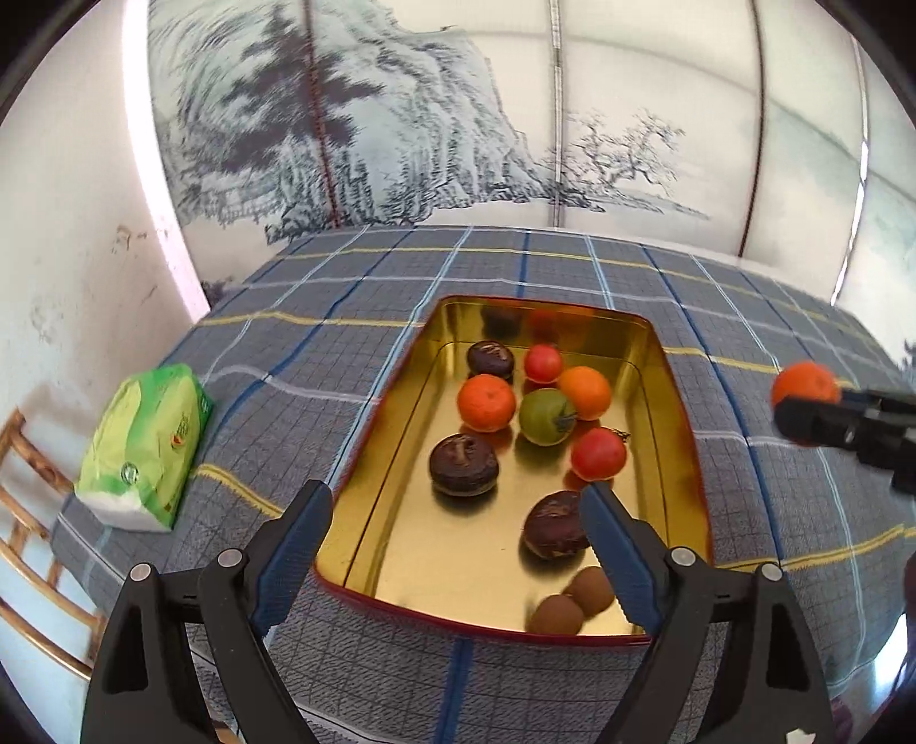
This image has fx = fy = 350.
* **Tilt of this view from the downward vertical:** 50°
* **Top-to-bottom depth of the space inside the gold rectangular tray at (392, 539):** 4.4 cm
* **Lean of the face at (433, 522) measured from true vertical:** 89°
